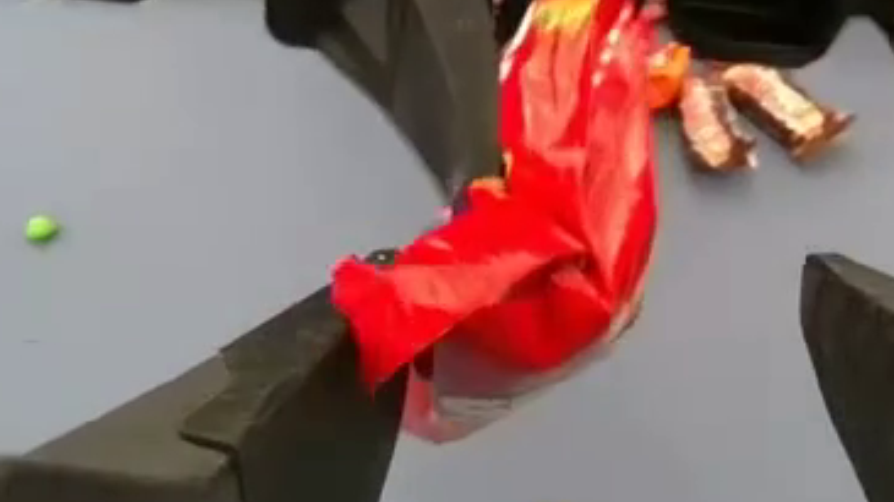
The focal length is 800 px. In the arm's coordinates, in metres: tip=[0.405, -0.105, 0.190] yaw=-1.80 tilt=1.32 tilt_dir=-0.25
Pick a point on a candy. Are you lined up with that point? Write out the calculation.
Candy: pixel (532, 216)
Spot straight below the gripper: (611, 302)
Gap right in the image ≈ -0.012 m
Gap up in the image ≈ -0.008 m (measured in the arm's xy plane; from this camera angle, the point appears above the landing spot)
Image right, in the arm's axes = (cos(yaw), sin(yaw)) = (cos(-1.80), sin(-1.80)) = (-0.227, -0.974)
Image up, in the arm's axes = (-sin(yaw), cos(yaw)) = (0.974, -0.227)
Move = gap right × image right + gap up × image up = -0.012 × (-0.227, -0.974) + (-0.008) × (0.974, -0.227) = (-0.005, 0.014) m
New position = tip + move = (0.405, -0.105) + (-0.005, 0.014) = (0.400, -0.091) m
Distance to move = √((-0.005)² + 0.014²) = 0.015 m
Lined up (within 0.02 m)? 0.015 < 0.02, so yes
